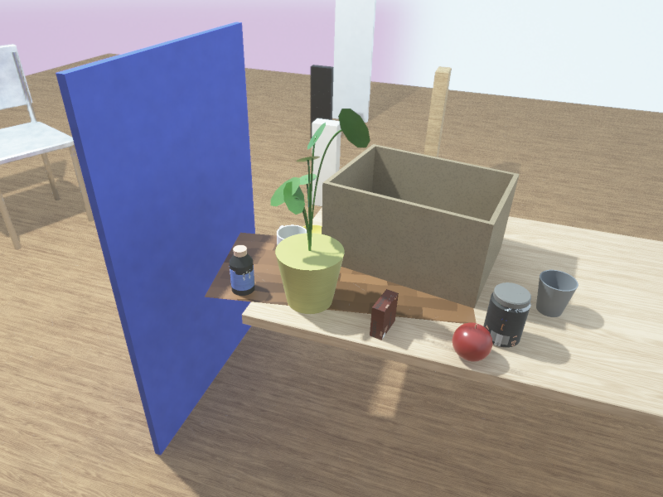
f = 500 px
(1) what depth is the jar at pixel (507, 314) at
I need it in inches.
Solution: 38.5 inches.
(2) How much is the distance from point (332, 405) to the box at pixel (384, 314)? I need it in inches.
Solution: 31.6 inches.
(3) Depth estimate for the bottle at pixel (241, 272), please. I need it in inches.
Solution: 43.9 inches.
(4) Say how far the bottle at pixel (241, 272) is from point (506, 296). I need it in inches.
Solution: 22.4 inches.
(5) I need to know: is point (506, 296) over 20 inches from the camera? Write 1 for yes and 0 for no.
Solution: 1
